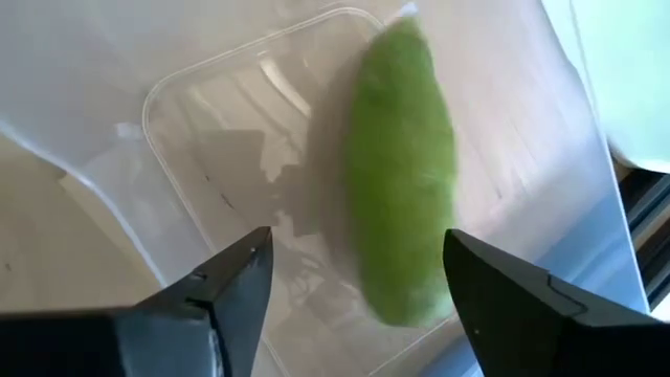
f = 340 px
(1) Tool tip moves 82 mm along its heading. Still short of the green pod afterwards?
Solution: no
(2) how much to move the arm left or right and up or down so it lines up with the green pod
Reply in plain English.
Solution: Needs 17 mm right and 22 mm up to point at the green pod.
